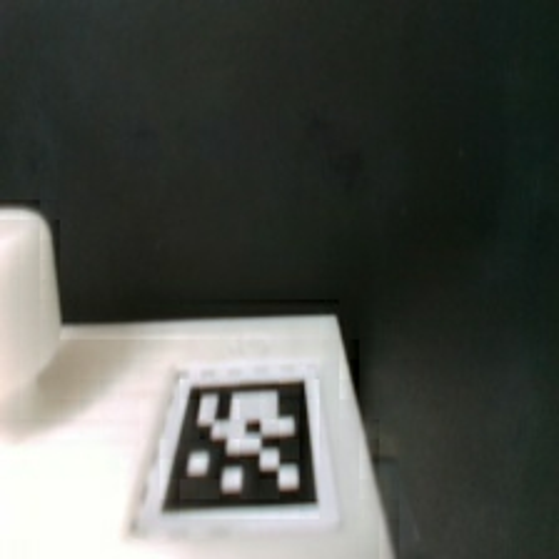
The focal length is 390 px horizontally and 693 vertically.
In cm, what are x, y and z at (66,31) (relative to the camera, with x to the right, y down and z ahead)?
(-4.5, -2.8, 8.1)

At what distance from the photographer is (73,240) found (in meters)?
0.089

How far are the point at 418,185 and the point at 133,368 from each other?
0.206 feet

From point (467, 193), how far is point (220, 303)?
5.7 centimetres

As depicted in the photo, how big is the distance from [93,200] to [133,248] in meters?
0.010

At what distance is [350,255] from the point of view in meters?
0.089

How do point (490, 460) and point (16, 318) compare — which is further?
point (490, 460)

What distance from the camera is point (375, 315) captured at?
0.092m

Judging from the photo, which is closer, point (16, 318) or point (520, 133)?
point (16, 318)

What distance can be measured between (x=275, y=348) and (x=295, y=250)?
16 mm

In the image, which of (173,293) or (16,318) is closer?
(16,318)

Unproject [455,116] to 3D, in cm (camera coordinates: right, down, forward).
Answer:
(3.7, -1.9, 8.4)

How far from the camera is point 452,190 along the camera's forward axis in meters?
0.087

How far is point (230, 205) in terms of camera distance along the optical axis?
0.087 meters

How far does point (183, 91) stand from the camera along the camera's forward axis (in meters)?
0.083

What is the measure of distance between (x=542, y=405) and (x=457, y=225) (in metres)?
0.035

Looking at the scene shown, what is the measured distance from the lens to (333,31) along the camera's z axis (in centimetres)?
8.1

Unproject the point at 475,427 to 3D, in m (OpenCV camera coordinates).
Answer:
(0.047, 0.021, 0.096)

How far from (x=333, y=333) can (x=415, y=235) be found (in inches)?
0.88

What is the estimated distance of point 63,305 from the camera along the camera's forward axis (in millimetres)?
91

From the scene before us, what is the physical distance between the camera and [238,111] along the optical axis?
8.4 centimetres
